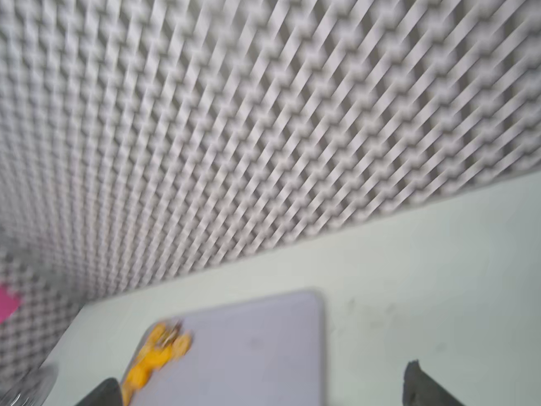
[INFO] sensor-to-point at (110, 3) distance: 37.0 centimetres
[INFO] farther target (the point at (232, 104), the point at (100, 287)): the point at (100, 287)
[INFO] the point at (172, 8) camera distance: 37.9 centimetres
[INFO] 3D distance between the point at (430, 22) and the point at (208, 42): 28.0 centimetres
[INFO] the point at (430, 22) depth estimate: 38.6 centimetres
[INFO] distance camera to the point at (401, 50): 40.3 centimetres
